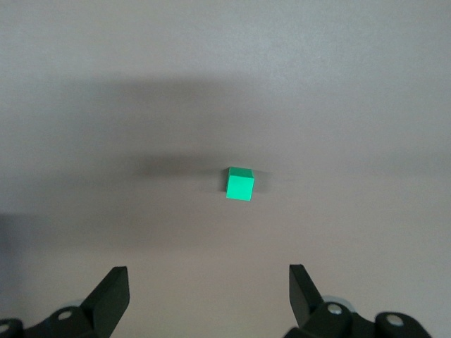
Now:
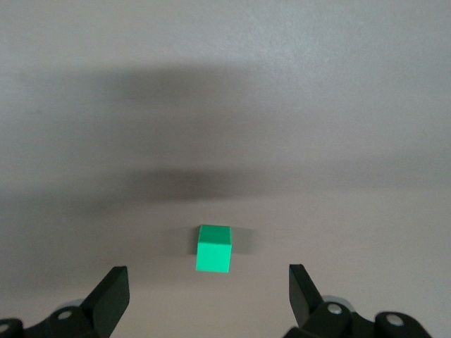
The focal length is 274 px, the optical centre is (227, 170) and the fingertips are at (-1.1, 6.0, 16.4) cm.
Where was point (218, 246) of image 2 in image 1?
[244, 178]
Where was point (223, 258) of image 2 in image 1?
[247, 188]
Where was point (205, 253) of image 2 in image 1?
[234, 184]
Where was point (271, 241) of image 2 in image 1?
[283, 183]
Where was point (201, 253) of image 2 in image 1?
[231, 183]
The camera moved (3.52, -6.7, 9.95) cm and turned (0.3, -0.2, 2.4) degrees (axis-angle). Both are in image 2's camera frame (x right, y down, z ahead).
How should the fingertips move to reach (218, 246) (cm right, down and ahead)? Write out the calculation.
Same point in image 1: (244, 178)
Lens distortion: small
With the camera's turn undone = (244, 178) rotated by (-0.3, 0.2, -2.4) degrees = (245, 179)
Parallax in y = 179 - 246 = -67 px
Pixels from centre = 179 - 170 = 9 px
Depth = (focal length * move down - pixels from centre * move ahead) / parallax = (274 * (-6.7) - 9 * 9.95) / (-67) = (-1835.8 - 89.55) / (-67) = -1925.35 / (-67) = 28.7 cm
Right of the camera = (x - centre x) * depth / focal length = (218 - 227) * 28.7 / 274 = -0.9 cm
Down from the camera = (y - centre y) * depth / focal length = (246 - 170) * 28.7 / 274 = 8.0 cm
Offset = (right, down, depth) - fingertips = (-0.9, 8.0, 28.7) - (-1.1, 6.0, 16.4) = (0.2, 2.0, 12.3) cm
Would closing now pinch that exact spot? no
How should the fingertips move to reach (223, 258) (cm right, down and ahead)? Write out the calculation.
Same point in image 1: (247, 188)
Lens distortion: small
With the camera's turn undone = (247, 188) rotated by (-0.3, 0.2, -2.4) degrees = (249, 189)
Parallax in y = 189 - 258 = -69 px
Pixels from centre = 189 - 170 = 19 px
Depth = (focal length * move down - pixels from centre * move ahead) / parallax = (274 * (-6.7) - 19 * 9.95) / (-69) = (-1835.8 - 189.05) / (-69) = -2024.85 / (-69) = 29.3 cm
Right of the camera = (x - centre x) * depth / focal length = (223 - 227) * 29.3 / 274 = -0.4 cm
Down from the camera = (y - centre y) * depth / focal length = (258 - 170) * 29.3 / 274 = 9.4 cm
Offset = (right, down, depth) - fingertips = (-0.4, 9.4, 29.3) - (-1.1, 6.0, 16.4) = (0.7, 3.4, 12.9) cm
Would closing now pinch that exact spot? no
